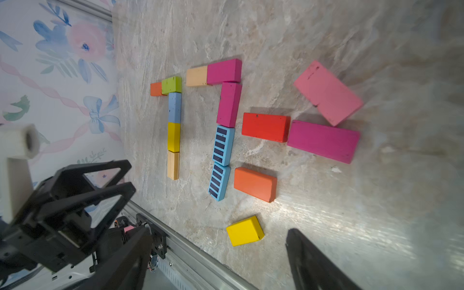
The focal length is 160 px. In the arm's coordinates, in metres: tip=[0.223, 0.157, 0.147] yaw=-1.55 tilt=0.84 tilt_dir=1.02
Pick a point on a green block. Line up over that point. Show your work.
Green block: at (171, 85)
Spot straight below the gripper: (302, 186)
Gap right in the image ≈ -0.263 m
Gap up in the image ≈ 0.157 m
Image right, in the arm's axes = (cos(yaw), sin(yaw)) = (cos(-1.55), sin(-1.55)) = (0.021, -1.000)
Image up, in the arm's axes = (-sin(yaw), cos(yaw)) = (1.000, 0.021)
Move = gap right × image right + gap up × image up = -0.263 × (0.021, -1.000) + 0.157 × (1.000, 0.021) = (0.151, 0.266) m
Target = tip + move = (0.223, 0.157) + (0.151, 0.266) = (0.374, 0.423) m
Length of the move = √(0.151² + 0.266²) = 0.306 m
Lined up before the move (within 0.02 m)? 0.306 ≥ 0.02, so no
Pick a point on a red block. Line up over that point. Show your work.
Red block: at (268, 127)
Spot straight below the gripper: (302, 186)
Gap right in the image ≈ -0.037 m
Gap up in the image ≈ 0.066 m
Image right, in the arm's axes = (cos(yaw), sin(yaw)) = (cos(-1.55), sin(-1.55)) = (0.021, -1.000)
Image up, in the arm's axes = (-sin(yaw), cos(yaw)) = (1.000, 0.021)
Move = gap right × image right + gap up × image up = -0.037 × (0.021, -1.000) + 0.066 × (1.000, 0.021) = (0.065, 0.038) m
Target = tip + move = (0.223, 0.157) + (0.065, 0.038) = (0.288, 0.195) m
Length of the move = √(0.065² + 0.038²) = 0.075 m
Lined up before the move (within 0.02 m)? 0.075 ≥ 0.02, so no
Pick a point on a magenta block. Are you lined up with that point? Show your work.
Magenta block: at (331, 142)
Spot straight below the gripper: (302, 186)
Gap right in the image ≈ 0.031 m
Gap up in the image ≈ 0.050 m
Image right, in the arm's axes = (cos(yaw), sin(yaw)) = (cos(-1.55), sin(-1.55)) = (0.021, -1.000)
Image up, in the arm's axes = (-sin(yaw), cos(yaw)) = (1.000, 0.021)
Move = gap right × image right + gap up × image up = 0.031 × (0.021, -1.000) + 0.050 × (1.000, 0.021) = (0.051, -0.030) m
Target = tip + move = (0.223, 0.157) + (0.051, -0.030) = (0.274, 0.127) m
Length of the move = √(0.051² + (-0.030)²) = 0.059 m
Lined up (within 0.02 m)? 0.059 ≥ 0.02, so no
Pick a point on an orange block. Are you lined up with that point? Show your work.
Orange block: at (258, 184)
Spot straight below the gripper: (302, 186)
Gap right in the image ≈ -0.050 m
Gap up in the image ≈ -0.006 m
Image right, in the arm's axes = (cos(yaw), sin(yaw)) = (cos(-1.55), sin(-1.55)) = (0.021, -1.000)
Image up, in the arm's axes = (-sin(yaw), cos(yaw)) = (1.000, 0.021)
Move = gap right × image right + gap up × image up = -0.050 × (0.021, -1.000) + (-0.006) × (1.000, 0.021) = (-0.007, 0.050) m
Target = tip + move = (0.223, 0.157) + (-0.007, 0.050) = (0.216, 0.207) m
Length of the move = √((-0.007)² + 0.050²) = 0.050 m
Lined up (within 0.02 m)? 0.050 ≥ 0.02, so no
